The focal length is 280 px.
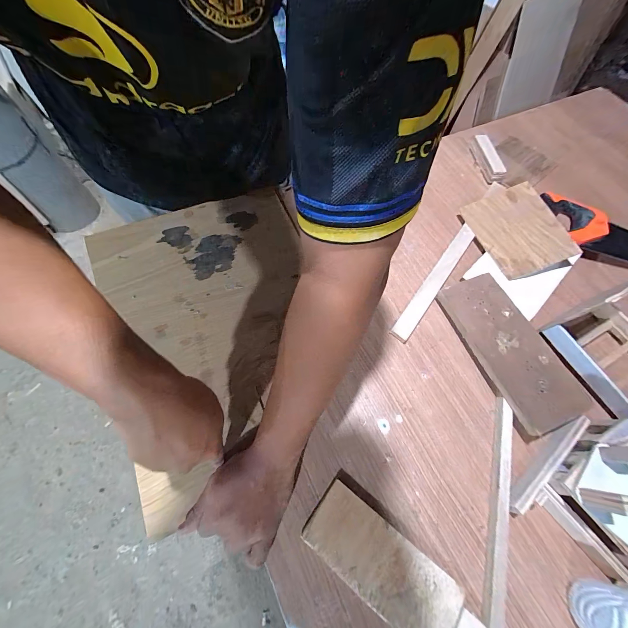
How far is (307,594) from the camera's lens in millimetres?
315

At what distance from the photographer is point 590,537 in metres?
0.33

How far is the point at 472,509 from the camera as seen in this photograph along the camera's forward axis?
356 mm

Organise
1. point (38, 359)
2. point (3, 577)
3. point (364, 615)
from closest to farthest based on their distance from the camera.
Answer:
point (38, 359), point (364, 615), point (3, 577)

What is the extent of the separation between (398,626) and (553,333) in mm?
440

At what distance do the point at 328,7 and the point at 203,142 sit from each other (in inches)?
12.39

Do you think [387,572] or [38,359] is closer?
[38,359]

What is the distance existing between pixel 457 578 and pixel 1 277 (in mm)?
511

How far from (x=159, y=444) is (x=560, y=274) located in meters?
0.63

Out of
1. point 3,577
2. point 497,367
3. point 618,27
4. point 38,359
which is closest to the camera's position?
point 38,359

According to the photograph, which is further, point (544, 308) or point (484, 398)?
point (544, 308)

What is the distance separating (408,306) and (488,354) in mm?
132

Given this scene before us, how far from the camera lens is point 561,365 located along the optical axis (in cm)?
40.5

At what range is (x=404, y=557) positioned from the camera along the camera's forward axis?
12.84 inches

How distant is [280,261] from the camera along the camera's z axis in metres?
0.49

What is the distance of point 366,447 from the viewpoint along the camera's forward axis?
1.243ft

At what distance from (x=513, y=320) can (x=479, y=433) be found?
0.18 metres

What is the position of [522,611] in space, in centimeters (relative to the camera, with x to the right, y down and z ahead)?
(23.4, 33.3, 31.8)

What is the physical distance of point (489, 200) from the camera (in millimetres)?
553

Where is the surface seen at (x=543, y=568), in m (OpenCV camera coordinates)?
(0.274, 0.304, 0.338)

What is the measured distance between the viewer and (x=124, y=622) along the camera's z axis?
2.715 ft

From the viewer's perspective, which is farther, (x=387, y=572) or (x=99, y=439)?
(x=99, y=439)

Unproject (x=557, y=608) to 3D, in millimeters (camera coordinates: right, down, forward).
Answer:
(277, 334, 322)
